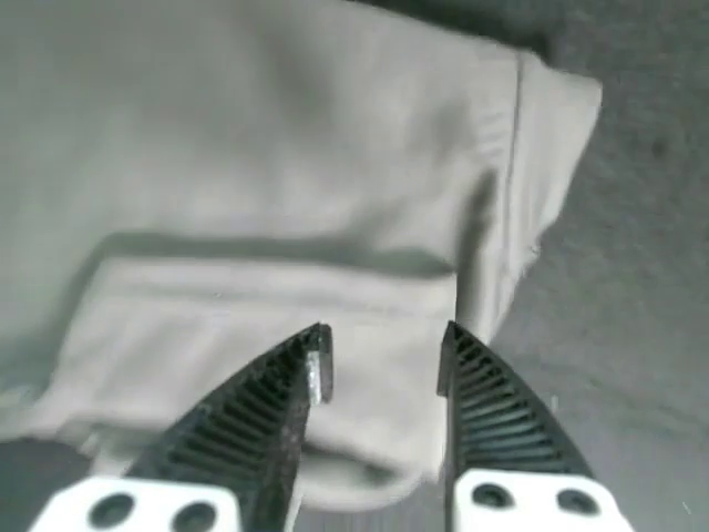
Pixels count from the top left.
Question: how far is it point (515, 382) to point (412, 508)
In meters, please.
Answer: 0.142 meters.

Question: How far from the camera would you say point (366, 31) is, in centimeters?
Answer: 15.3 centimeters.

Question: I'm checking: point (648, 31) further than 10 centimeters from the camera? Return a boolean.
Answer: True

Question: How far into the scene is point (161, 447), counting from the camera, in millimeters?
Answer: 86 millimeters.

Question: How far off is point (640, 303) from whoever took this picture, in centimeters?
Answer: 19.3 centimeters.

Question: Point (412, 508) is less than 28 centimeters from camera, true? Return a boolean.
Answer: True

